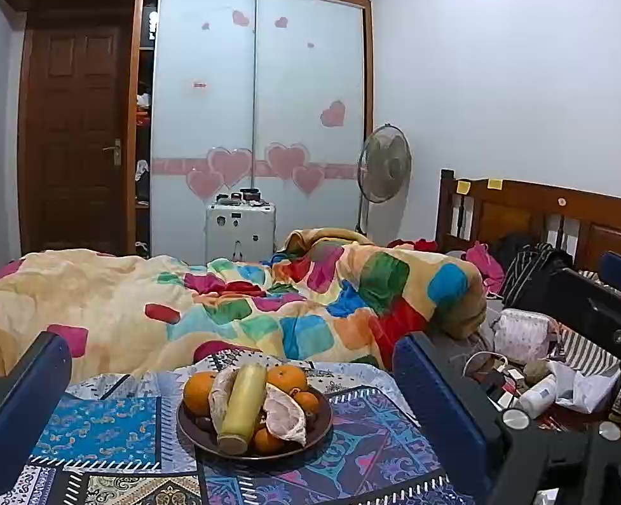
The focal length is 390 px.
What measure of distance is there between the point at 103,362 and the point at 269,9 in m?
2.280

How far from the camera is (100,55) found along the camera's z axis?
7.378ft

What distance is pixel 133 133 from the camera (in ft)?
6.415

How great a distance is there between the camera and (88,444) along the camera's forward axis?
0.367 metres

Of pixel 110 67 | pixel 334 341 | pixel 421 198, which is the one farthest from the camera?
pixel 110 67

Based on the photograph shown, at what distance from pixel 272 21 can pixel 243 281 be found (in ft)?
5.793

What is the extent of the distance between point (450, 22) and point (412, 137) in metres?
0.703

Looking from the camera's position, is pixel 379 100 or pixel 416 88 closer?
pixel 416 88

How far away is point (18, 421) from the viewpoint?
0.069 meters

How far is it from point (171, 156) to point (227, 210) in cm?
53.6

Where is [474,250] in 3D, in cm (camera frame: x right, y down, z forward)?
(72.4, 0.3, 161.1)

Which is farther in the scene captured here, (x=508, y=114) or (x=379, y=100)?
(x=379, y=100)

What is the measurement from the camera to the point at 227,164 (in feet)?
7.362

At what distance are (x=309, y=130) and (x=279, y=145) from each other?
0.718ft

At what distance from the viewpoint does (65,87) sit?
221.0cm

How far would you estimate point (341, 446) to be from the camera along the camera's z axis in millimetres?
433

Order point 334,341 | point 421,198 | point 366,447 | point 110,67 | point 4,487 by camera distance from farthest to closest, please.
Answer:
1. point 110,67
2. point 421,198
3. point 334,341
4. point 366,447
5. point 4,487

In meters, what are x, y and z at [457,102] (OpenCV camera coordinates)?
(0.769, -0.726, 1.773)

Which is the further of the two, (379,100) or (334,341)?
(379,100)

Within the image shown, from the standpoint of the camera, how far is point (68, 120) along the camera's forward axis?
7.480 feet

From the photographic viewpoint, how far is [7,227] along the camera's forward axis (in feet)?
7.286

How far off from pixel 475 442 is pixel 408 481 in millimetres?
365

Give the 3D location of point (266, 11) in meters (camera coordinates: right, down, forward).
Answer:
(-0.220, -1.502, 2.103)
